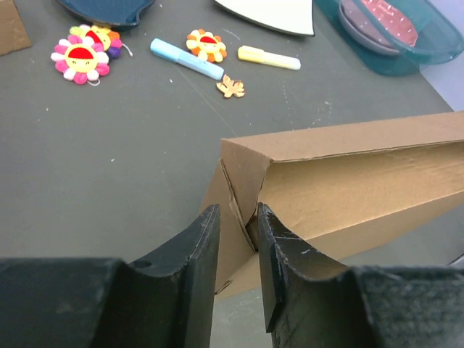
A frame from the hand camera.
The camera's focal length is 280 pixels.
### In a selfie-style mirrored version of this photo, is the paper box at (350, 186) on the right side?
no

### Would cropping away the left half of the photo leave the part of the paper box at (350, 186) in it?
yes

